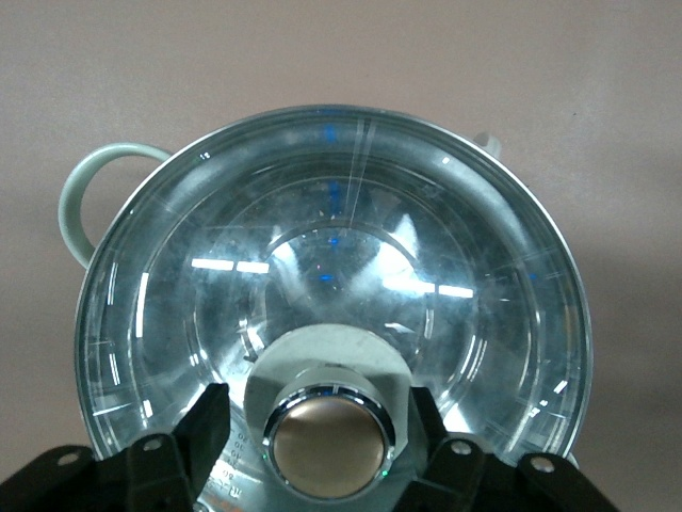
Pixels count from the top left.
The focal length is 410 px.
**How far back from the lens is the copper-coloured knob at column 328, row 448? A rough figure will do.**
136 millimeters, roughly.

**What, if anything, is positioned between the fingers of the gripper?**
The round knob of a glass lid is positioned between the gripper's fingers.

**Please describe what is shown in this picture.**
The picture shows a pot covered by a clear glass lid with a round knob, standing on a plain brownish surface, with the black fingers of a gripper on either side of the knob.

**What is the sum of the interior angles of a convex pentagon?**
The interior angles of a convex pentagon sum to 540 degrees.

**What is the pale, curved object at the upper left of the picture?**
It is a handle of the pot.

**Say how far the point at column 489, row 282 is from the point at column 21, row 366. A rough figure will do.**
Around 368 millimeters, point to point.

